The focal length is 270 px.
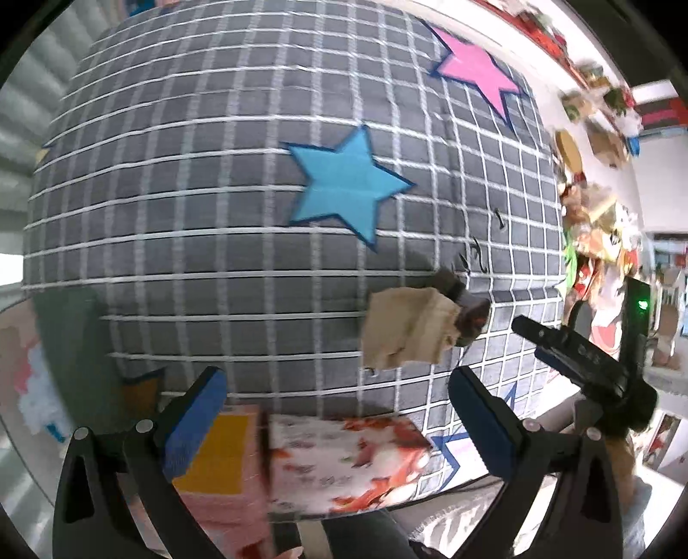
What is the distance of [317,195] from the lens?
0.753 feet

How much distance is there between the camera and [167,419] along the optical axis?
6.6 cm

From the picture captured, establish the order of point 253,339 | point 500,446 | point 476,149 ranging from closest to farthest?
point 500,446
point 253,339
point 476,149

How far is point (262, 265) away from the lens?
22.5cm

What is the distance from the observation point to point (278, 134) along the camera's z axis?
21.5 centimetres

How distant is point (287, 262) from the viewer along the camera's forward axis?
0.754ft

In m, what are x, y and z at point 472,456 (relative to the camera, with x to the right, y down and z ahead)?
(0.200, 0.243, 0.299)

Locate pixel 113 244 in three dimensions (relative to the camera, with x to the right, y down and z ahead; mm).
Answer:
(-223, -48, 188)

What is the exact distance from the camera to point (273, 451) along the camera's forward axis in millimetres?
192

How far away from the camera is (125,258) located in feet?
0.635

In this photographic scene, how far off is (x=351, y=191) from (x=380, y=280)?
8.8 cm

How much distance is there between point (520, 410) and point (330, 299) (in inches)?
14.20

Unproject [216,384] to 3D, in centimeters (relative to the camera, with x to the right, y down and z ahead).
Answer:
(-4.9, 3.7, 9.5)

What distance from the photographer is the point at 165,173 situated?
0.195 meters

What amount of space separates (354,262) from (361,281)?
19mm

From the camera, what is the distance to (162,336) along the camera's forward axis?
0.688ft

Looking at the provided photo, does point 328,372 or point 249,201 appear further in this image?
point 328,372

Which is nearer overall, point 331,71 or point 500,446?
point 500,446

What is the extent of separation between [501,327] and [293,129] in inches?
12.96

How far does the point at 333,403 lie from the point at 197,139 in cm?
29.7

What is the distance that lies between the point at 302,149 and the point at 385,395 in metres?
0.261

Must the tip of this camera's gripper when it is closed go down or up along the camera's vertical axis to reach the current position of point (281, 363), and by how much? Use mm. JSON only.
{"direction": "down", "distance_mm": 31}

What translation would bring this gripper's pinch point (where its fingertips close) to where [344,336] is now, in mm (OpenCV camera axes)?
(6, 6, 116)

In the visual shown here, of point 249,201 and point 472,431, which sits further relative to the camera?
point 249,201

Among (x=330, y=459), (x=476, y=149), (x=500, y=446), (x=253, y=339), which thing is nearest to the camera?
(x=500, y=446)

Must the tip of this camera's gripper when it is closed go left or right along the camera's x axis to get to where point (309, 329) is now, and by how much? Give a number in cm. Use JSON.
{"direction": "left", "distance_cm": 2.5}

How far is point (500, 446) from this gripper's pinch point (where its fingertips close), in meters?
0.088
